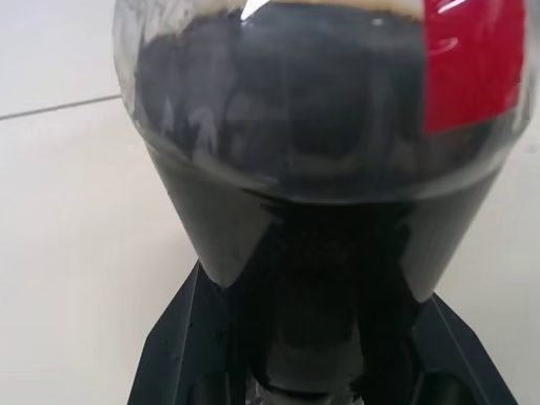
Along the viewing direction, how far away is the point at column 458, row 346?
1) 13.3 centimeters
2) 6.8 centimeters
2)
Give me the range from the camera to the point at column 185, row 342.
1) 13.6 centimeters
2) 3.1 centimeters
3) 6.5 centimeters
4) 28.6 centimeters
3)
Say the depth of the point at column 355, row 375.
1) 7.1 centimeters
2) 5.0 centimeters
1)
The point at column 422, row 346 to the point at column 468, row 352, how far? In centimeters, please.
0.8 centimeters
